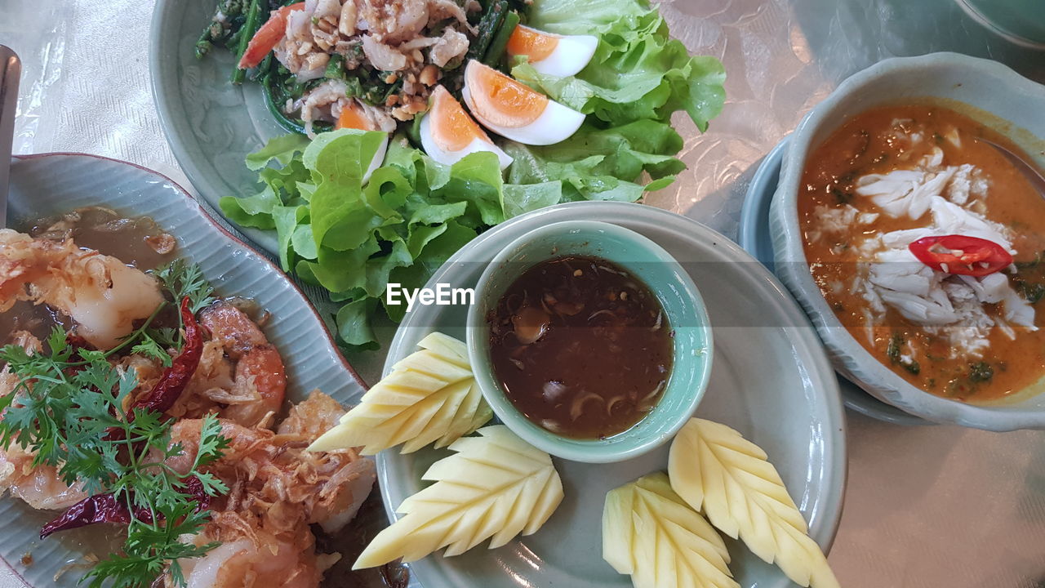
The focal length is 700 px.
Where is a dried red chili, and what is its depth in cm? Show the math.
Location: (117, 510)
Opposite edges: (40, 531), (205, 493)
Size in pixels = √((205 - 40)² + (531 - 493)²) = 169 px
Actual size ≈ 6.9 cm
Distance = focal length · actual size / size in pixels = 700 · 6.9 / 169 = 28.6 cm
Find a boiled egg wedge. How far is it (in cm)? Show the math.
Location: (516, 108)
Opposite edges: (464, 82), (571, 134)
Size in pixels = √((571 - 464)² + (134 - 82)²) = 119 px
Actual size ≈ 5.7 cm
Distance = focal length · actual size / size in pixels = 700 · 5.7 / 119 = 33.5 cm
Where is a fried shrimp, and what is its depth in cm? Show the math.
Location: (248, 365)
Opposite edges: (223, 300), (264, 417)
Size in pixels = √((264 - 223)² + (417 - 300)²) = 124 px
Actual size ≈ 5.5 cm
Distance = focal length · actual size / size in pixels = 700 · 5.5 / 124 = 31.0 cm
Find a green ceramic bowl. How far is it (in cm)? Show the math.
Location: (668, 296)
Opposite edges: (511, 244), (687, 420)
Size in pixels = √((687 - 511)² + (420 - 244)²) = 249 px
Actual size ≈ 8.8 cm
Distance = focal length · actual size / size in pixels = 700 · 8.8 / 249 = 24.7 cm
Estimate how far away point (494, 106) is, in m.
0.339
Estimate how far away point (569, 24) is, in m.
0.365
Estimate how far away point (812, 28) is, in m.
0.404
